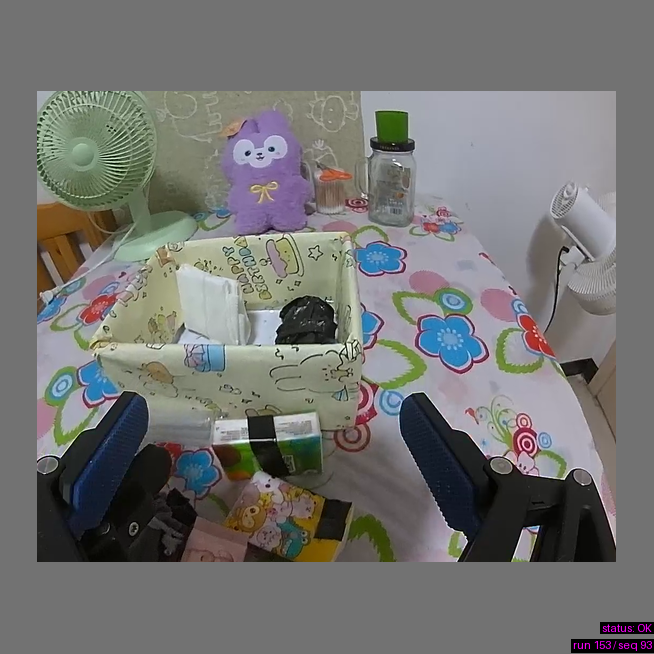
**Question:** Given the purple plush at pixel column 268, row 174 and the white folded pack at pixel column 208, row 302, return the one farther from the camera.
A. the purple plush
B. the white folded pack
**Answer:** A

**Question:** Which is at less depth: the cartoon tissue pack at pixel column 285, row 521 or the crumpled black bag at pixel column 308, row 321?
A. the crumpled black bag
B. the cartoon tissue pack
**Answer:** B

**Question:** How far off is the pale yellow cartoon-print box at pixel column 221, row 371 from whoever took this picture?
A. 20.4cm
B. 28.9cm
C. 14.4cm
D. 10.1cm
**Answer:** A

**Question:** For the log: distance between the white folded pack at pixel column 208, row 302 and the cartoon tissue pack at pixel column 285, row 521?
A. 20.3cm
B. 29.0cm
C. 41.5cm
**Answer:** A

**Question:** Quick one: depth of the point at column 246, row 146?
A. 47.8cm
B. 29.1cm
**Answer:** A

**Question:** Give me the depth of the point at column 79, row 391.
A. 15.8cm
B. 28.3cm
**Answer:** B

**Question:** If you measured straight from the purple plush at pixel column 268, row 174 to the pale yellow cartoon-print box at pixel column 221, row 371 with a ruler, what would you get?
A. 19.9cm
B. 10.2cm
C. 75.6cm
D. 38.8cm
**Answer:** D

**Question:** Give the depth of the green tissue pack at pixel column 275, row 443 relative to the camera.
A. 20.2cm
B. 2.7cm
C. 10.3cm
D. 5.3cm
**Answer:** A

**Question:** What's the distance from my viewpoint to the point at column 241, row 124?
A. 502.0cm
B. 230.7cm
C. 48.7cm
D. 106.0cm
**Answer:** C

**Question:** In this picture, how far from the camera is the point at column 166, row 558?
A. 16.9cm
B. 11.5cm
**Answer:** A

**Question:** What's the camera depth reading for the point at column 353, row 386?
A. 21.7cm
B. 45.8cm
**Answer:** A

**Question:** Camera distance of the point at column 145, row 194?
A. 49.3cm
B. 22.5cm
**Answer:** A

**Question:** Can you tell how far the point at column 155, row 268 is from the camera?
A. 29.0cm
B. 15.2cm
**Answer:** A

